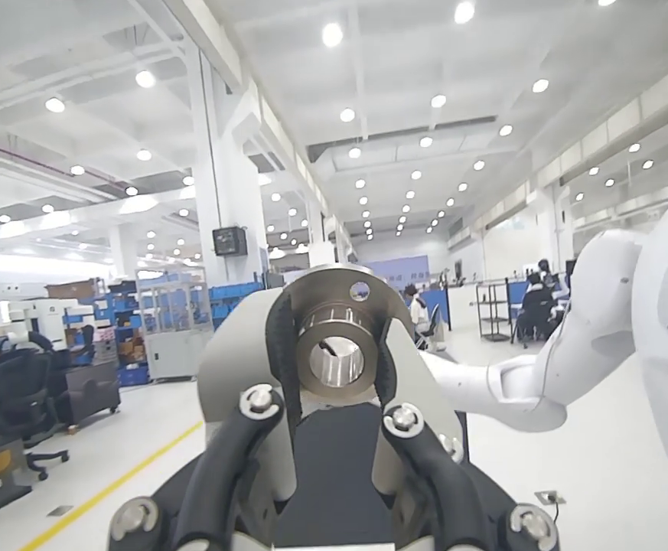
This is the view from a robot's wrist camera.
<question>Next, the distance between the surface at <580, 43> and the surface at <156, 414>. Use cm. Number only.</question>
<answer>698</answer>
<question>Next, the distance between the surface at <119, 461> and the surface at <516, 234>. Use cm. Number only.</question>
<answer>763</answer>
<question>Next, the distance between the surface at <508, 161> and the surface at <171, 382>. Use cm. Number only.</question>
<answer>787</answer>
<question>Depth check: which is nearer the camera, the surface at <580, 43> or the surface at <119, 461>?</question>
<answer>surface at <119, 461></answer>
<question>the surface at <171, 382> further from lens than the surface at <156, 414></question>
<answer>Yes</answer>
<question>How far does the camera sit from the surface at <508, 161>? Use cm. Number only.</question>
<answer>790</answer>
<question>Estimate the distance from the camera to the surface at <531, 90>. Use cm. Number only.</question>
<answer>571</answer>
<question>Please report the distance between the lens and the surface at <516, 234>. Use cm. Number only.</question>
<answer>754</answer>
